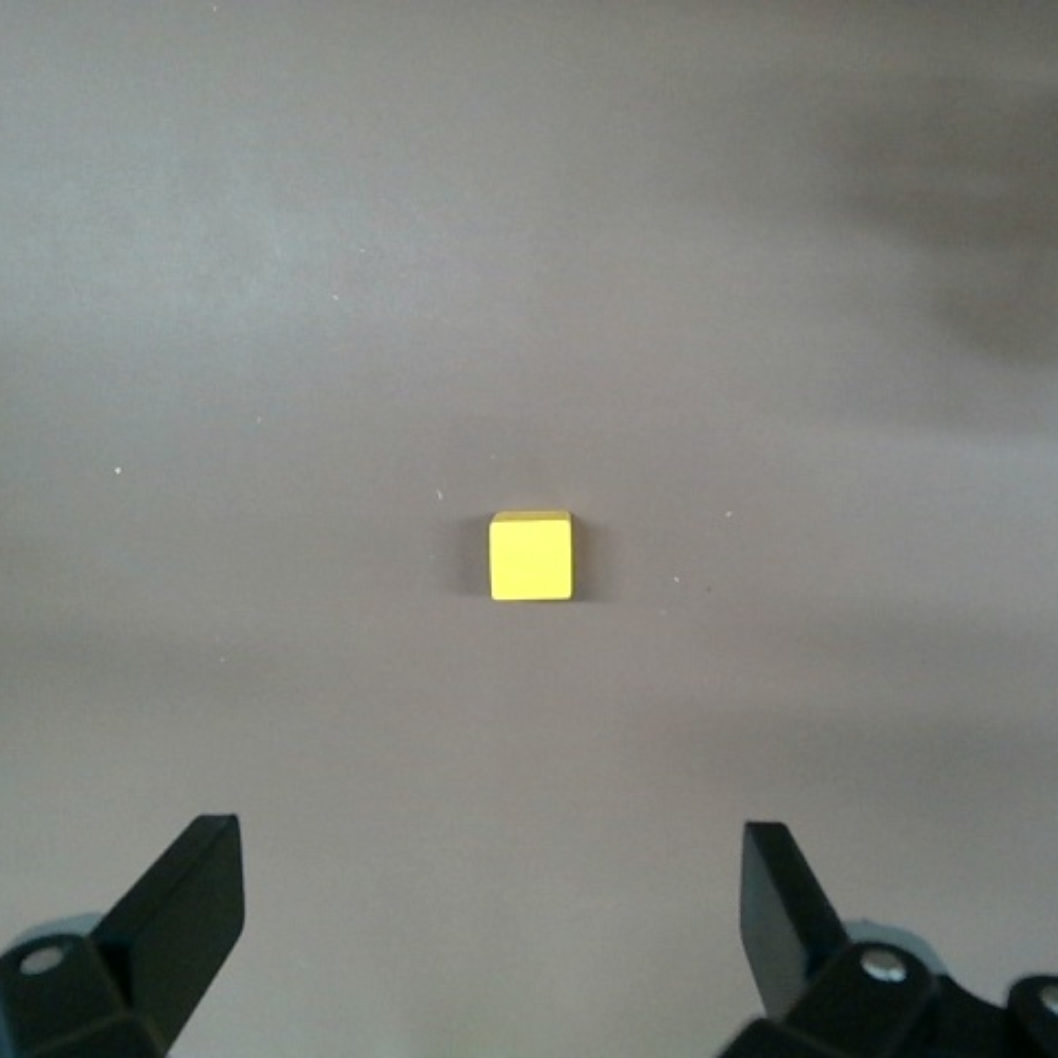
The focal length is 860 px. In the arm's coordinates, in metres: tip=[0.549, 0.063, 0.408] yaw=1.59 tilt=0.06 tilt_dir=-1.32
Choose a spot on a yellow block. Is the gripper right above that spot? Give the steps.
Yellow block: at (530, 541)
Spot straight below the gripper: (566, 553)
Error right in the picture ≈ -0.022 m
Error up in the picture ≈ 0.007 m
Picture right, in the arm's axes = (cos(yaw), sin(yaw)) = (cos(1.59), sin(1.59)) = (-0.019, 1.000)
Picture up, in the arm's axes = (-sin(yaw), cos(yaw)) = (-1.000, -0.019)
Move = error right × picture right + error up × picture up = -0.022 × (-0.019, 1.000) + 0.007 × (-1.000, -0.019) = (-0.007, -0.022) m
New position = tip + move = (0.549, 0.063) + (-0.007, -0.022) = (0.542, 0.041) m
Length of the move = √((-0.007)² + (-0.022)²) = 0.023 m
Lined up (within 0.02 m)? 0.023 ≥ 0.02, so no
